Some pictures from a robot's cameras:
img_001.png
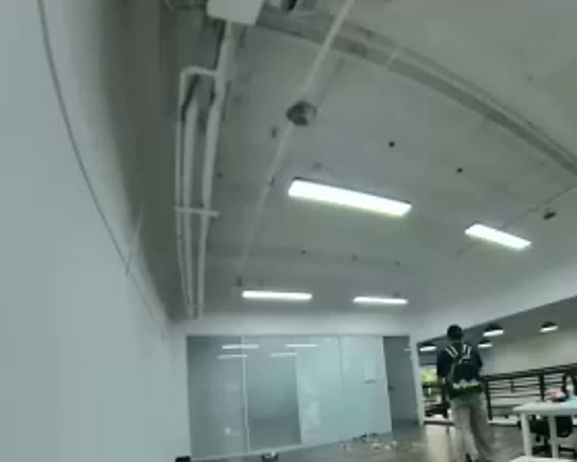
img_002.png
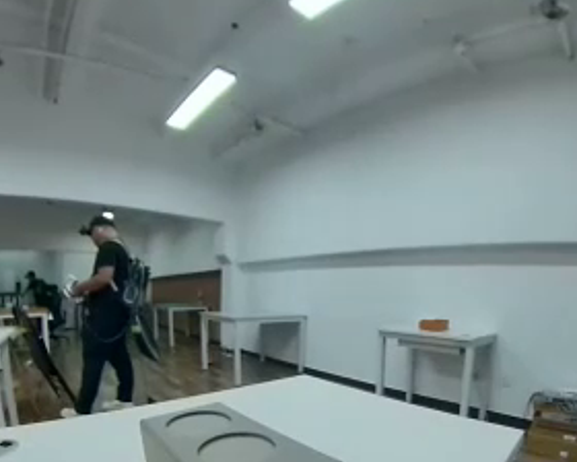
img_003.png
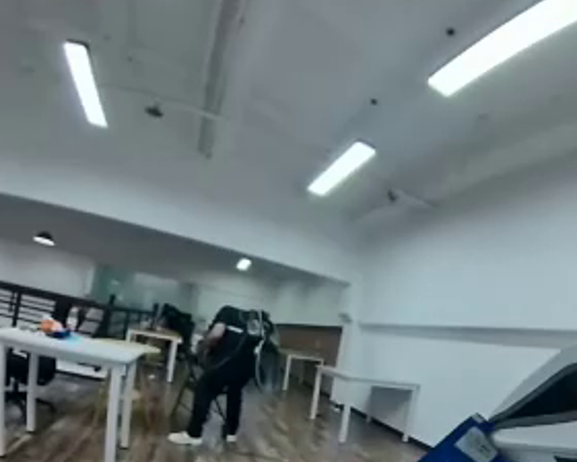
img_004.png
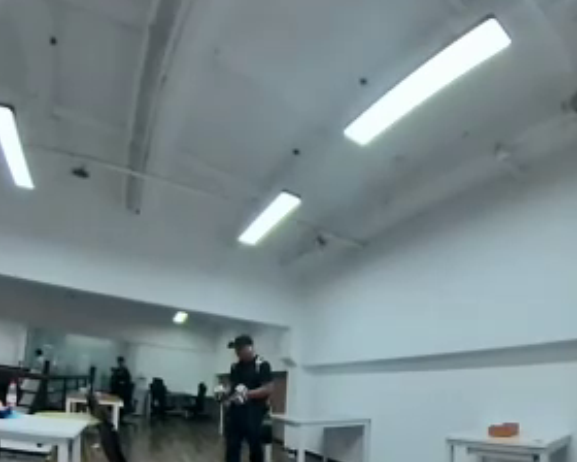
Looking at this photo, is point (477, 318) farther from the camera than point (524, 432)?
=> Yes.
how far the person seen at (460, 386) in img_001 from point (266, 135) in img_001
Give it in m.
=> Approx. 3.34 meters.
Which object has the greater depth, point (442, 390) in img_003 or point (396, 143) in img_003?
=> Point (396, 143) in img_003.
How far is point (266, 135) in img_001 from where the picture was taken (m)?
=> Approx. 3.35 meters.
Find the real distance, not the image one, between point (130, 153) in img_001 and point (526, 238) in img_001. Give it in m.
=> Approx. 4.36 meters.
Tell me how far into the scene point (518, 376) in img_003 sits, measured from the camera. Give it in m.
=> Approx. 2.01 meters.
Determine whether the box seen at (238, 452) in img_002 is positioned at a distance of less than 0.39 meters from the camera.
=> Yes.
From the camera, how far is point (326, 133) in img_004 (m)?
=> Approx. 3.13 meters.
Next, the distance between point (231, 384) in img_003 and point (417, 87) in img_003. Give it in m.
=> Approx. 3.13 meters.
